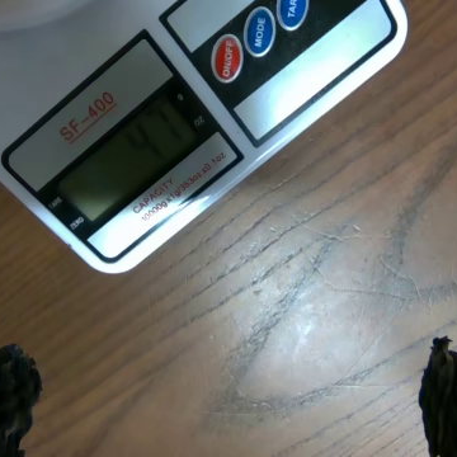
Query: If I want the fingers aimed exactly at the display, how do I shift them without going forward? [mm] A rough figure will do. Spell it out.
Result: thirty millimetres left, thirty-four millimetres up
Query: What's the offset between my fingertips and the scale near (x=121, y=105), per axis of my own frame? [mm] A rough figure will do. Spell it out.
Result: thirty-eight millimetres left, forty-eight millimetres up, seventy-six millimetres forward
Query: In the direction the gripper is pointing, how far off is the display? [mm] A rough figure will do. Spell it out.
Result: seventy-six millimetres
